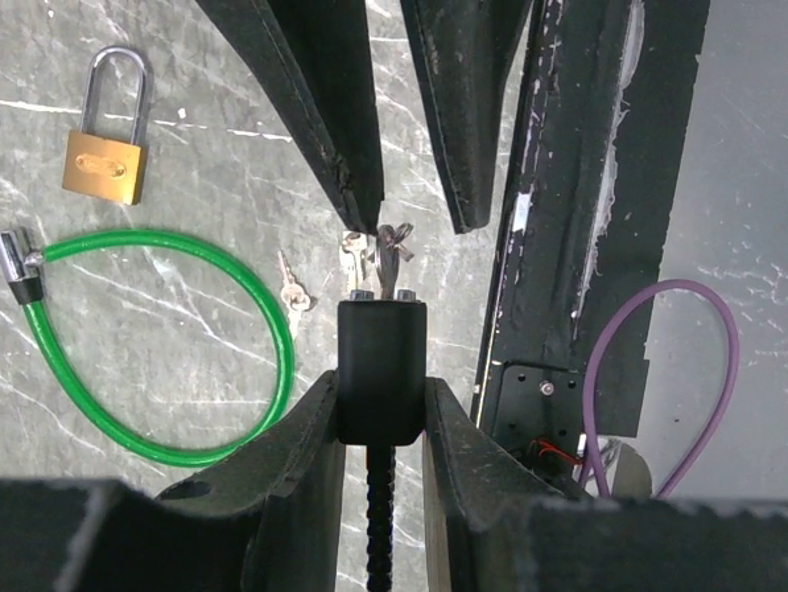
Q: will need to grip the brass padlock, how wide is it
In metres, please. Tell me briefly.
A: My estimate is 0.051 m.
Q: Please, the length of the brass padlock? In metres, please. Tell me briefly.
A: That's around 0.115 m.
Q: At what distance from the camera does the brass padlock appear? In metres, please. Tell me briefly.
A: Looks like 0.432 m.
